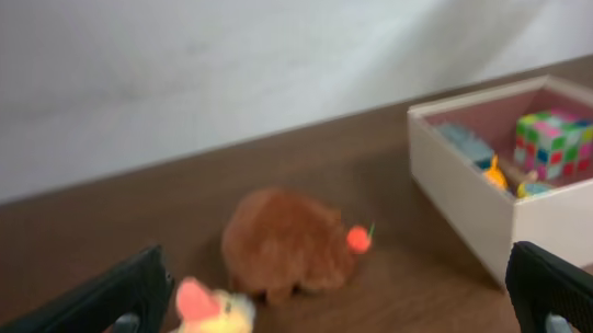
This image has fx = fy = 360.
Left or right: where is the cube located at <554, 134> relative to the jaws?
right
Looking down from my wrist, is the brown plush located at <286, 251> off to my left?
yes
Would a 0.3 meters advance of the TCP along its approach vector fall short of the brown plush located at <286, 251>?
no
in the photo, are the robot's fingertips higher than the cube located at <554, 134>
no
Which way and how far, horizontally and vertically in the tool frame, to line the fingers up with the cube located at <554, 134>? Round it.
right 0.23 meters, down 0.10 meters
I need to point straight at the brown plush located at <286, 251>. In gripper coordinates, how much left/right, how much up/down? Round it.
left 0.04 meters, down 0.14 meters
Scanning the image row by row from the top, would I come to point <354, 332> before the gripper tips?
no
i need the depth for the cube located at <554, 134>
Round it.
0.39 meters
